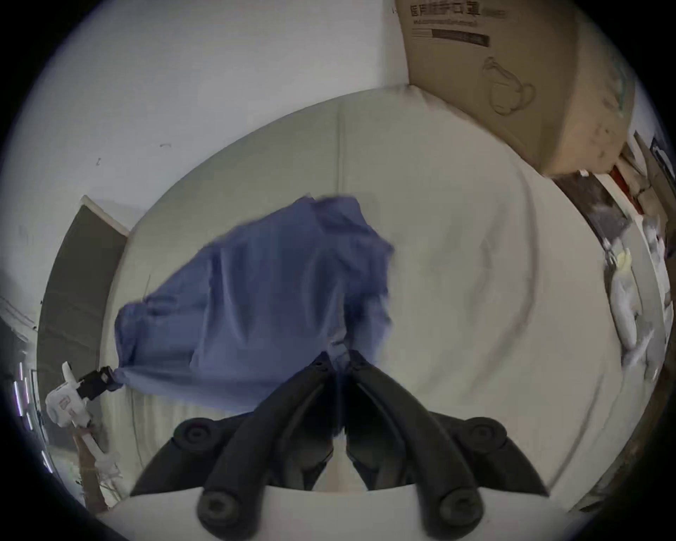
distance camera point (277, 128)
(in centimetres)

48.2 cm.

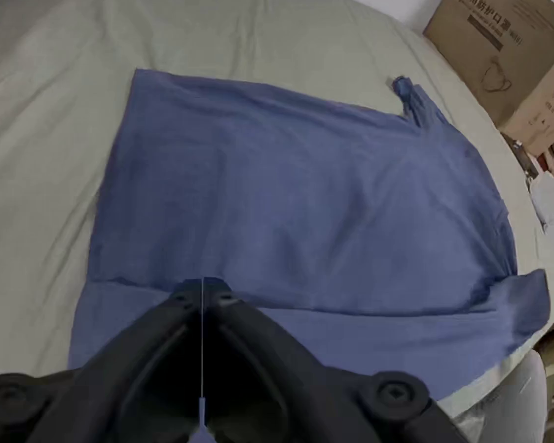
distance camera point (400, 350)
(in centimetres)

24.5 cm.

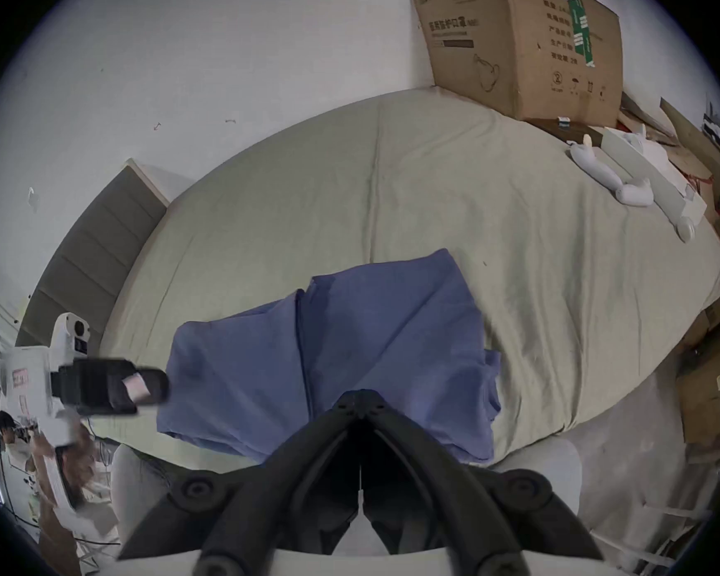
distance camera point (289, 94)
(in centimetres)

75.8 cm.

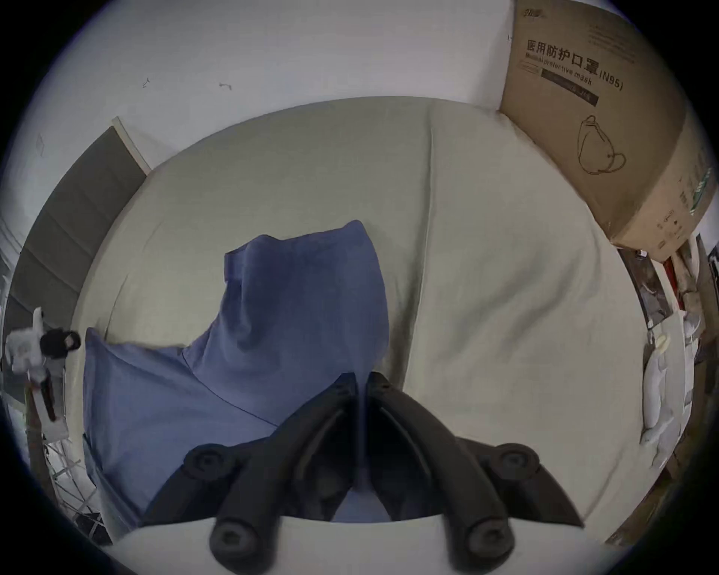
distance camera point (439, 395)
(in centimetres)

14.0 cm.

